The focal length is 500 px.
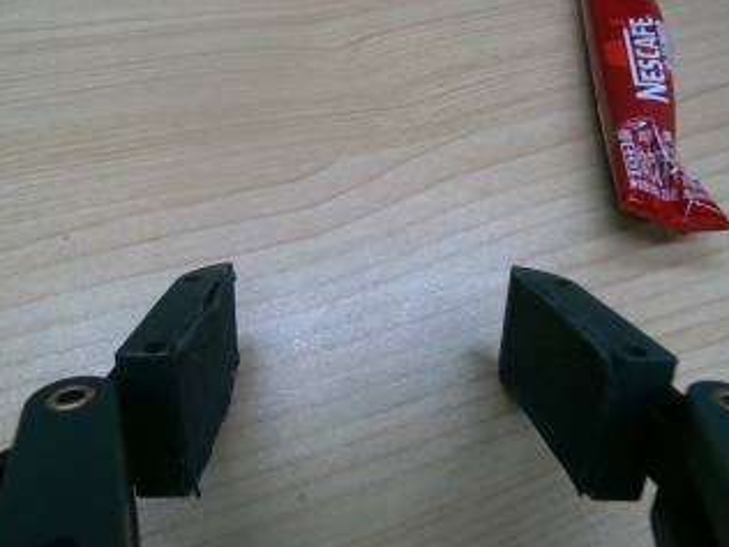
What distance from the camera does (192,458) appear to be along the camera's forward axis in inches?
2.69

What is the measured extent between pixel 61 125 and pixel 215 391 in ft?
0.34

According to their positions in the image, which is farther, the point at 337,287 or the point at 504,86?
the point at 504,86

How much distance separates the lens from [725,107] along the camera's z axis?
6.32 inches

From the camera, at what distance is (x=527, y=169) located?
0.464 feet

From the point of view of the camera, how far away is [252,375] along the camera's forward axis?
0.10 meters

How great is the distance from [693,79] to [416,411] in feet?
0.47

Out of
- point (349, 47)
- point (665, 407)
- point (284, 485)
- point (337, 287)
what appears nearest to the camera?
point (665, 407)

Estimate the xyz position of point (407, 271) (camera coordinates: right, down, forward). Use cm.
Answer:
(1.0, -0.1, 12.2)

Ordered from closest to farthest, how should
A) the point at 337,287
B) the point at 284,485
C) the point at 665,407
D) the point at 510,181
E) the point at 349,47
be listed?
the point at 665,407 → the point at 284,485 → the point at 337,287 → the point at 510,181 → the point at 349,47

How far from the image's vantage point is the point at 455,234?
0.421 ft

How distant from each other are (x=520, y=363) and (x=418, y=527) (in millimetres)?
36

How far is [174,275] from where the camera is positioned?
0.12 metres

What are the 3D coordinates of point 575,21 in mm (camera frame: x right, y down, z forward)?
(72, -87, 178)

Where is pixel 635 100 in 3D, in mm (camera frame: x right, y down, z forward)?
(71, -45, 137)

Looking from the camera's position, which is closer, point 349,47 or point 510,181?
point 510,181

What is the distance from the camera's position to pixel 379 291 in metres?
0.12

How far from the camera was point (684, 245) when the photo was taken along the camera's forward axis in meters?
0.13

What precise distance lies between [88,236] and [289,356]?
0.06m

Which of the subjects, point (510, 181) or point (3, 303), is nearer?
point (3, 303)

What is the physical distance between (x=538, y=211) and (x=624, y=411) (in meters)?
0.08

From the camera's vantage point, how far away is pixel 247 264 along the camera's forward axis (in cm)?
11.9
